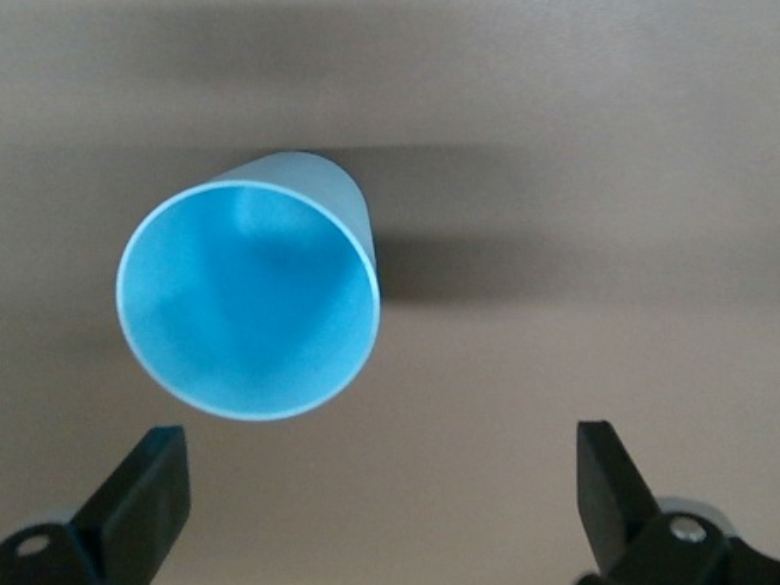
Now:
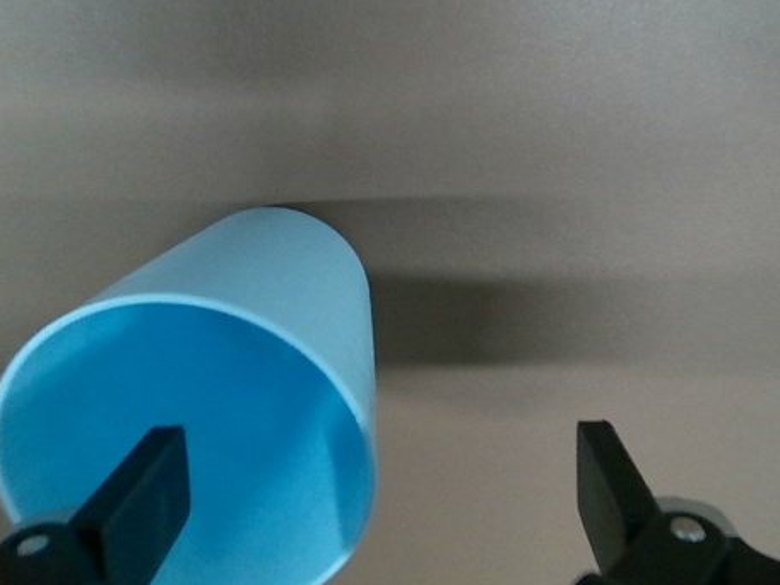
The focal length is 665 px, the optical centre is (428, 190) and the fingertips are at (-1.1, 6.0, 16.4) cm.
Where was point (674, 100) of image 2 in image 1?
[595, 72]
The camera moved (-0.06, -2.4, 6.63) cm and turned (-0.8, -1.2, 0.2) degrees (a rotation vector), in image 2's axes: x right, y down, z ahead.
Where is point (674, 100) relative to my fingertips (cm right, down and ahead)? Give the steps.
Same point in image 1: (595, 72)
Lens distortion: small
With the camera's turn undone = (595, 72) rotated by (0.8, 1.2, -0.2) degrees = (610, 61)
Parallax in x = 610 - 674 = -64 px
Pixels from centre = 610 - 428 = 182 px
Depth = (focal length * move right - pixels from centre * move ahead) / parallax = (665 * (-0.06) - 182 * 6.63) / (-64) = (-39.9 - 1206.66) / (-64) = -1246.56 / (-64) = 19.5 cm
Right of the camera = (x - centre x) * depth / focal length = (674 - 428) * 19.5 / 665 = 7.2 cm
Down from the camera = (y - centre y) * depth / focal length = (100 - 190) * 19.5 / 665 = -2.6 cm
Offset = (right, down, depth) - fingertips = (7.2, -2.6, 19.5) - (-1.1, 6.0, 16.4) = (8.3, -8.6, 3.1) cm
If I closed now, would that point be between the fingertips? no
